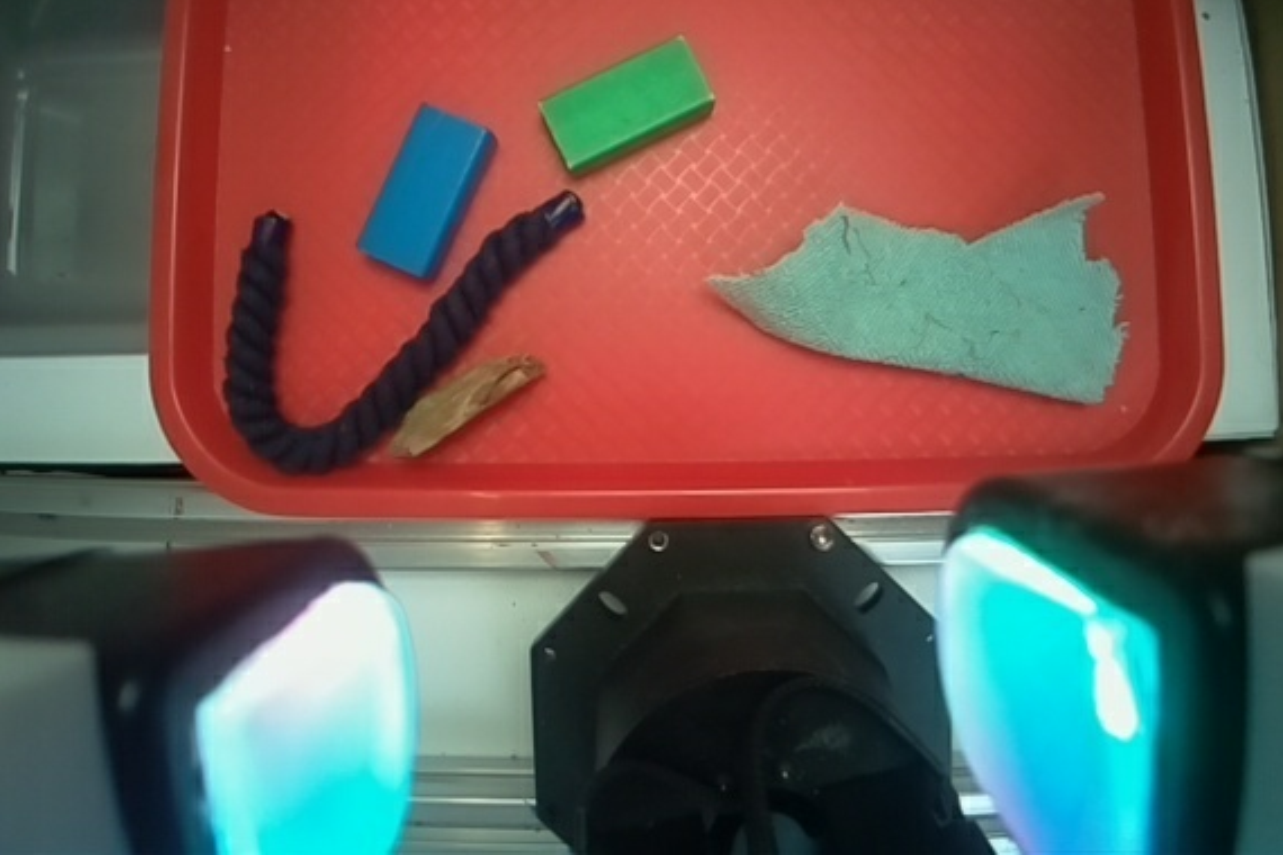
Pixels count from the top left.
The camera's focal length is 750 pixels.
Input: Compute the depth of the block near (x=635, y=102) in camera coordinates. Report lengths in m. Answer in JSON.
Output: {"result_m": 0.281}
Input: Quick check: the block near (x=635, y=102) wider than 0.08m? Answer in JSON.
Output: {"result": false}
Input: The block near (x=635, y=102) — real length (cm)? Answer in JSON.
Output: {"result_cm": 6.2}
